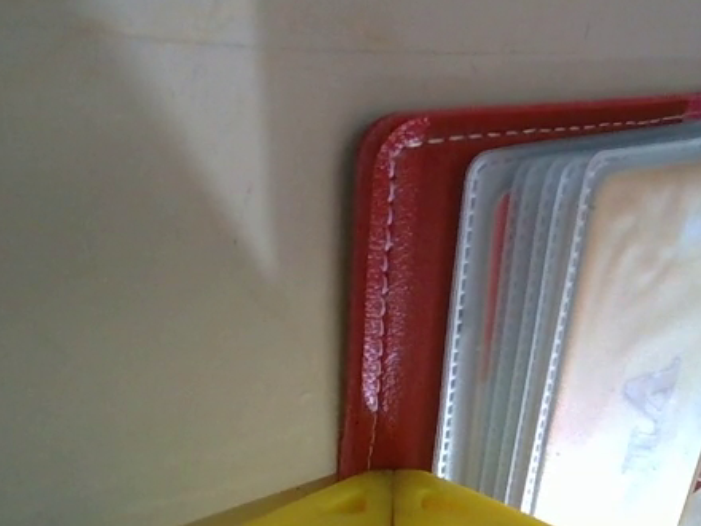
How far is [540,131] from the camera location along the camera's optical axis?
8.1 centimetres

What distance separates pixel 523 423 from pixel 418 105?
48 mm

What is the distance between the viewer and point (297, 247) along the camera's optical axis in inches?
2.75

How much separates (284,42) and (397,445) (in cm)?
5.5

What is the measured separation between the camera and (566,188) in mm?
76

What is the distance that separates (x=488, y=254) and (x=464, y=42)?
0.026 m

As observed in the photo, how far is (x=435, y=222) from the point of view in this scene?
0.251 feet

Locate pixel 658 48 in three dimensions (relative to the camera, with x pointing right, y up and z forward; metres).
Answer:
(0.046, 0.032, 0.092)

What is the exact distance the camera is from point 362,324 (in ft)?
0.251

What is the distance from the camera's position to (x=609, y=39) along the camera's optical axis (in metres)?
0.085

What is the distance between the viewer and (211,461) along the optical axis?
0.074 metres

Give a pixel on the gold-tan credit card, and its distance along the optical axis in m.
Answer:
(654, 321), 0.094 m

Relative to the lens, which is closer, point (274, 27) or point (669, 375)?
point (274, 27)

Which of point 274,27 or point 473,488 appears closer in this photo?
point 274,27

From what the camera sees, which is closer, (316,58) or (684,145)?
(316,58)

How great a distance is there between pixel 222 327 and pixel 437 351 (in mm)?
30

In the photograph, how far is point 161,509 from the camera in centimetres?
7.3

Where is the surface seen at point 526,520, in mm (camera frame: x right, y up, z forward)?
(21, -31, 73)
